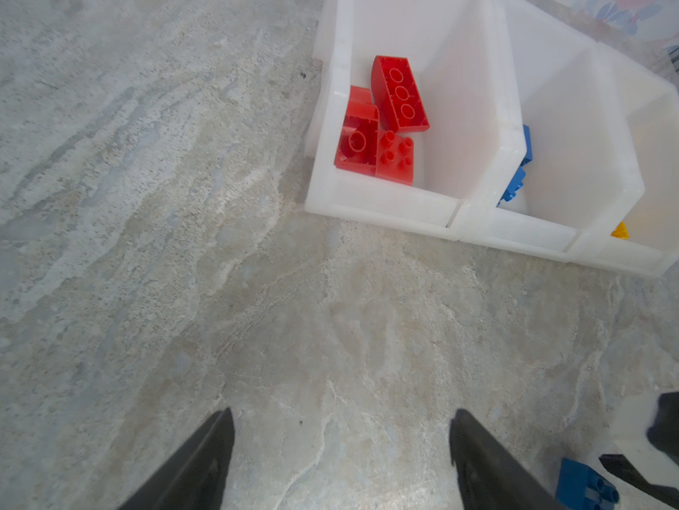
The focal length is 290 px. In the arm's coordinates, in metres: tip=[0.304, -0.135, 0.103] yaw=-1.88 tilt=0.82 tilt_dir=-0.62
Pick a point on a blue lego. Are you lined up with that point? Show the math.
Blue lego: pixel (587, 491)
Spot straight below the gripper: (292, 394)
Error right in the picture ≈ 0.221 m
Error up in the picture ≈ -0.070 m
Picture right, in the arm's axes = (cos(yaw), sin(yaw)) = (cos(-1.88), sin(-1.88)) = (-0.304, -0.953)
Picture up, in the arm's axes = (-sin(yaw), cos(yaw)) = (0.953, -0.304)
Move = error right × picture right + error up × picture up = 0.221 × (-0.304, -0.953) + (-0.070) × (0.953, -0.304) = (-0.134, -0.189) m
Goal = tip + move = (0.304, -0.135) + (-0.134, -0.189) = (0.170, -0.324) m
Distance to move = √((-0.134)² + (-0.189)²) = 0.232 m
Lined up (within 0.02 m)? 0.232 ≥ 0.02, so no
